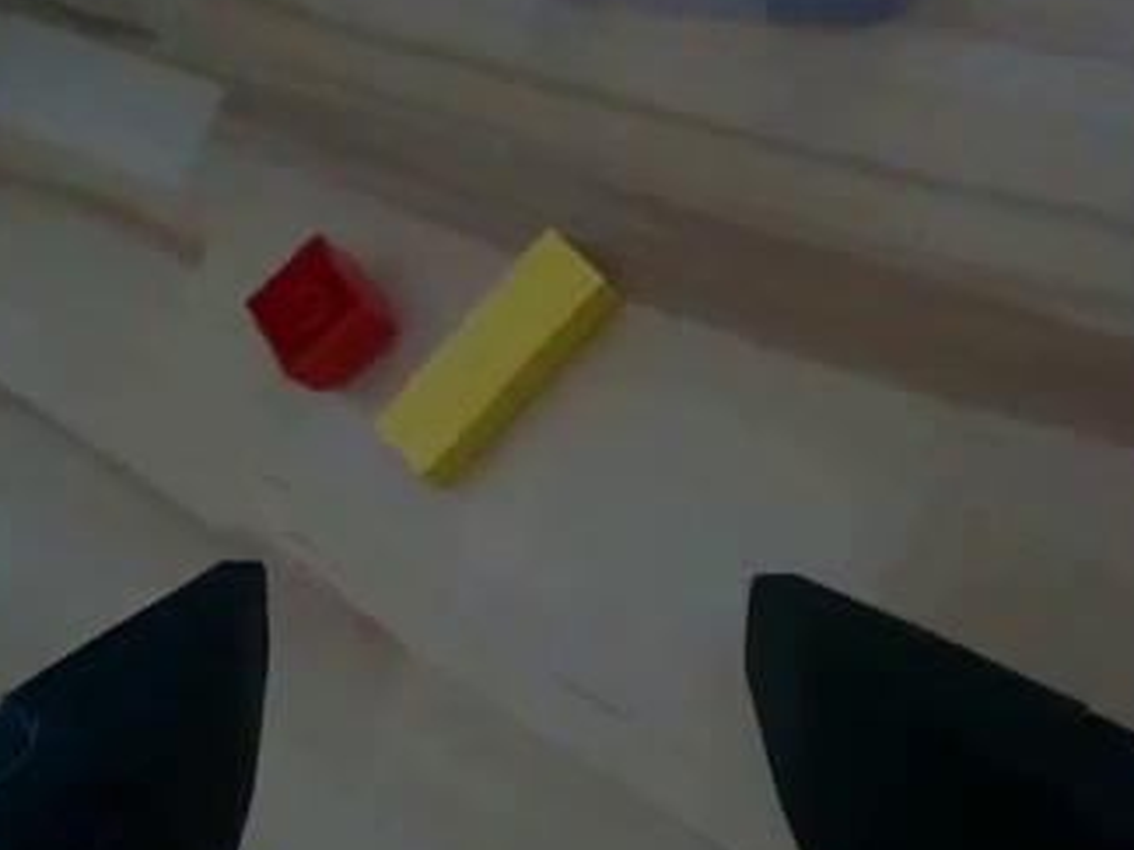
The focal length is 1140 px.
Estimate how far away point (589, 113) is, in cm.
32.5
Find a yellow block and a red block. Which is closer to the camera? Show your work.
Yellow block: pixel (554, 299), depth ≈ 30.0 cm
Red block: pixel (320, 306), depth ≈ 33.2 cm
Comparison: 30.0 < 33.2
Closer: yellow block
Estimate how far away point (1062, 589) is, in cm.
23.6
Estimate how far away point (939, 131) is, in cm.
27.3
